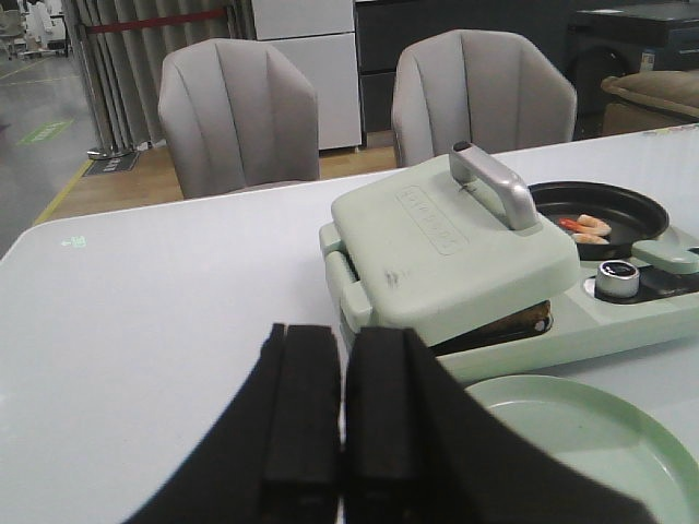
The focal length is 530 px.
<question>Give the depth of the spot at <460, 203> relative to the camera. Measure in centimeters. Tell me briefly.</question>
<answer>Maybe 50.5 cm.</answer>
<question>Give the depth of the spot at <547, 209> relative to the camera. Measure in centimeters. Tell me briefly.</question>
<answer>Maybe 64.1 cm.</answer>
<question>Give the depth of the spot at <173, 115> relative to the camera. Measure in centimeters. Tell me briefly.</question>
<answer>Maybe 155.1 cm.</answer>
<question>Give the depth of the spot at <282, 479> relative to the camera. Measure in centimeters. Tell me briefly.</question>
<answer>Maybe 7.0 cm.</answer>
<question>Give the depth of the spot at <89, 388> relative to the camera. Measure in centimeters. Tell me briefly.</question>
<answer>Maybe 50.8 cm.</answer>
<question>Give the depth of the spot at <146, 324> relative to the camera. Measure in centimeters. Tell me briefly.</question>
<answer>Maybe 59.5 cm.</answer>
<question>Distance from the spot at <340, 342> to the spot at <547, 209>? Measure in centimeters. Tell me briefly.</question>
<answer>Around 30.2 cm, point to point.</answer>
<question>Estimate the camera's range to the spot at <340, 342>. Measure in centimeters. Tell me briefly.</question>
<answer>53.3 cm or so.</answer>
